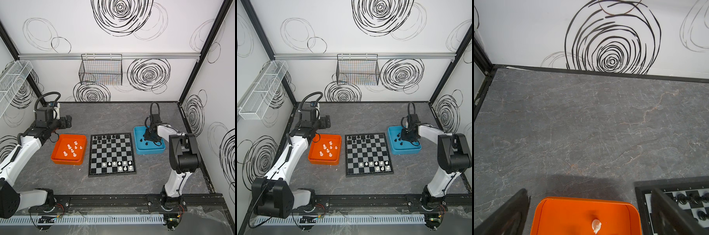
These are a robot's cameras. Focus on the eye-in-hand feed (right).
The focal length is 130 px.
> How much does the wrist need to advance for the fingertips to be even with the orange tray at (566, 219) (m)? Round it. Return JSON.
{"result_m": 0.09}
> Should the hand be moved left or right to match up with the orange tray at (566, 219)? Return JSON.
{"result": "left"}
